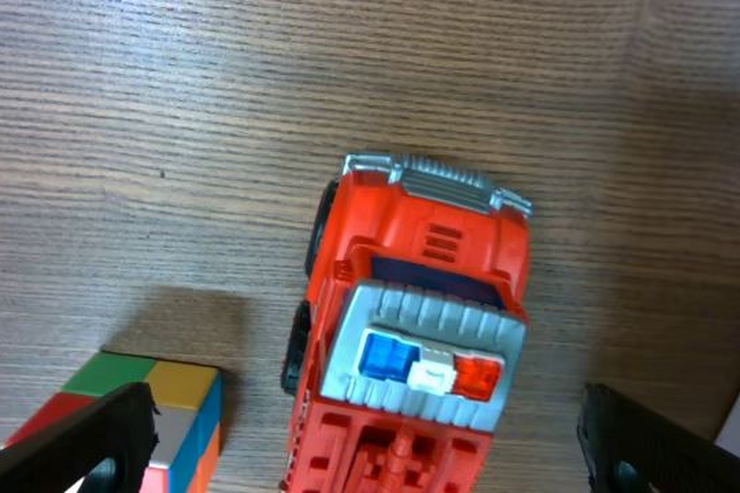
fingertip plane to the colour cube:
5.4 cm
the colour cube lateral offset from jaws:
Left: 6.8 cm
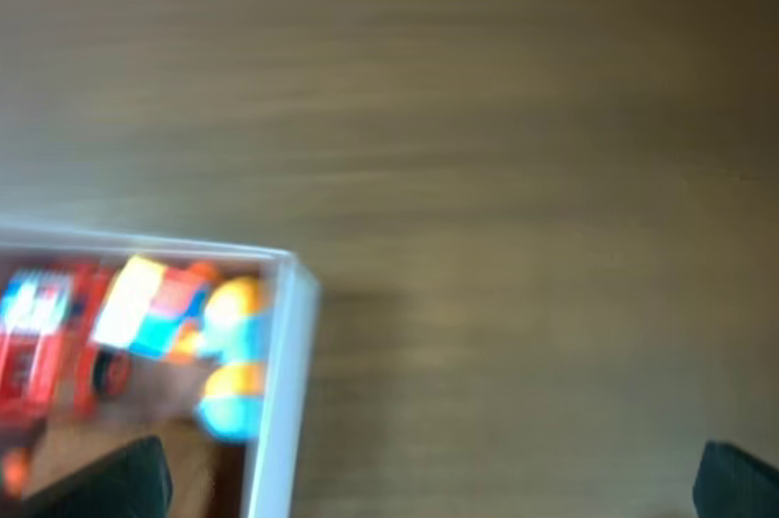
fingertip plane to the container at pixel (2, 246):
23.6 cm
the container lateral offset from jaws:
Left: 27.7 cm
